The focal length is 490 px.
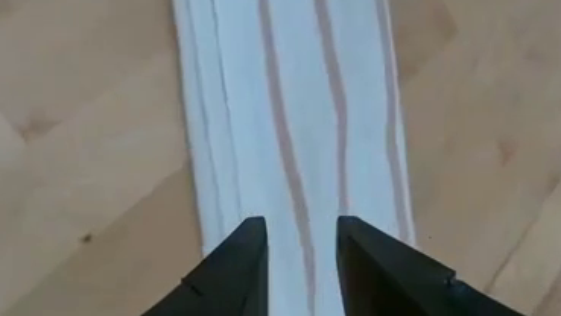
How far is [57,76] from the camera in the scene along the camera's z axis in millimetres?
199

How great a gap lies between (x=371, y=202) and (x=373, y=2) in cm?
11.6

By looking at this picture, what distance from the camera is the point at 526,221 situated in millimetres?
349

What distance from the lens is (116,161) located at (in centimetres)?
21.0

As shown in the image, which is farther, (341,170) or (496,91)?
(496,91)

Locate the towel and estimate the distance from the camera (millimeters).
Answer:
(295, 64), 259 millimeters

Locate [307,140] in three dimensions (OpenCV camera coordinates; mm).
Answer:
(14, -9, 260)

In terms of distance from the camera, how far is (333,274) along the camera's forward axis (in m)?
0.26

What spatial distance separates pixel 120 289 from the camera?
0.21 m

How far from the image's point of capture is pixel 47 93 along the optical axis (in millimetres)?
197

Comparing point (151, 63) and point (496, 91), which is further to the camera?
point (496, 91)

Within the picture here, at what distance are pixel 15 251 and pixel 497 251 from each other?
28.8 centimetres

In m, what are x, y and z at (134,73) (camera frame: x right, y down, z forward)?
(-0.065, -0.038, 0.216)

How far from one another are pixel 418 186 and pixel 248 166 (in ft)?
0.38

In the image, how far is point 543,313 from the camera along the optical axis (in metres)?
0.35

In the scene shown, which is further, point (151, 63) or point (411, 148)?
point (411, 148)

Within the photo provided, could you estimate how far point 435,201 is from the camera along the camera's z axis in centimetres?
30.6

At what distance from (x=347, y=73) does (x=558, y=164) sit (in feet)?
0.66
